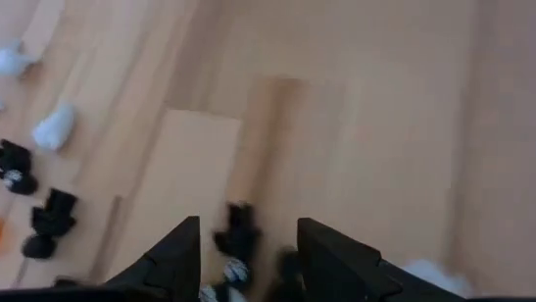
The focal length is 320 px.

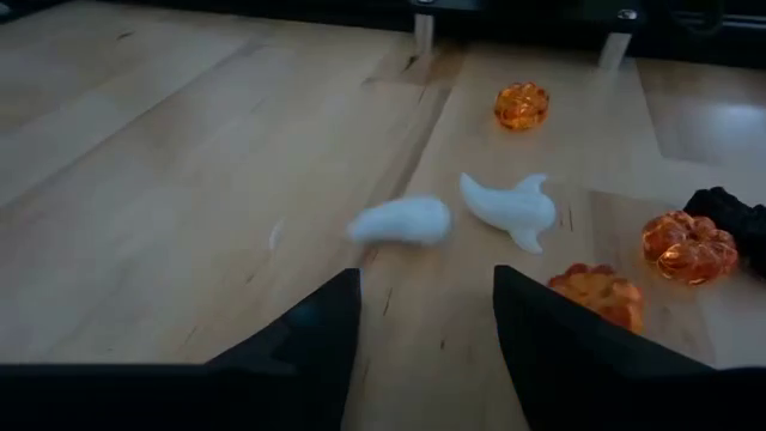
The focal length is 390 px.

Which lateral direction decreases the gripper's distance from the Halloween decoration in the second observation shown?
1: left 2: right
2
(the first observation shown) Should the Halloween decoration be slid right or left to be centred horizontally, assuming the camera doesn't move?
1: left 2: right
2
